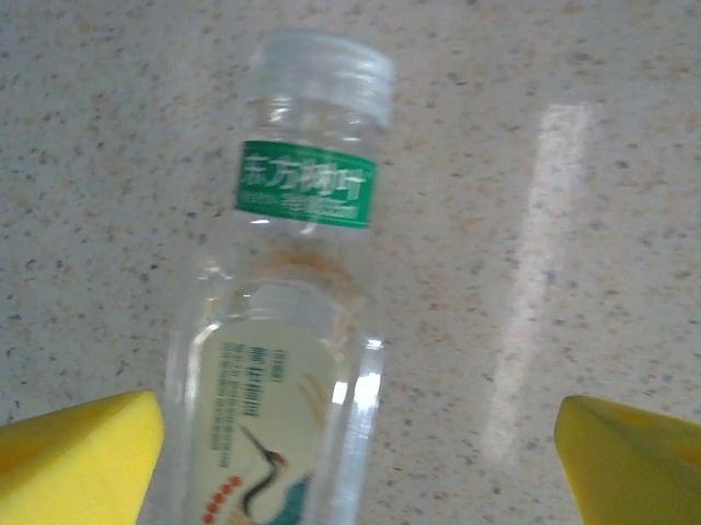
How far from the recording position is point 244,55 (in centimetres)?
14.8

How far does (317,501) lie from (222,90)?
5.25 inches

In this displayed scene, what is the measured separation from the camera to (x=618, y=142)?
15.3 cm

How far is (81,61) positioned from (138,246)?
0.067 m

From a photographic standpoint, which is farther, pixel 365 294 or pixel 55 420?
pixel 365 294

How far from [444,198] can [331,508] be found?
105 millimetres

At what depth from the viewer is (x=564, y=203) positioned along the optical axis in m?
0.156

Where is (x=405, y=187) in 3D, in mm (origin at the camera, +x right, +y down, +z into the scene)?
(20, -27, 154)

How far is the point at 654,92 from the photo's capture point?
0.494 ft

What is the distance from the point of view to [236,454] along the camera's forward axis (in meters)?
0.105

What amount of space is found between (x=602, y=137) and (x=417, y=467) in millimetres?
144

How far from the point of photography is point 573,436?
0.284 feet

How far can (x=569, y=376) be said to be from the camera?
0.539 feet

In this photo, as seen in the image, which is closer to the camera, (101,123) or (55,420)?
(55,420)

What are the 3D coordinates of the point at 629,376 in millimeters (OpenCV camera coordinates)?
(109, 45, 165)

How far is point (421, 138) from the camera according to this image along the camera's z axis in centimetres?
15.2

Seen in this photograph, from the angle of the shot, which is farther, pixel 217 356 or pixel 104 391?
pixel 104 391

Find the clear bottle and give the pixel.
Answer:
(287, 372)
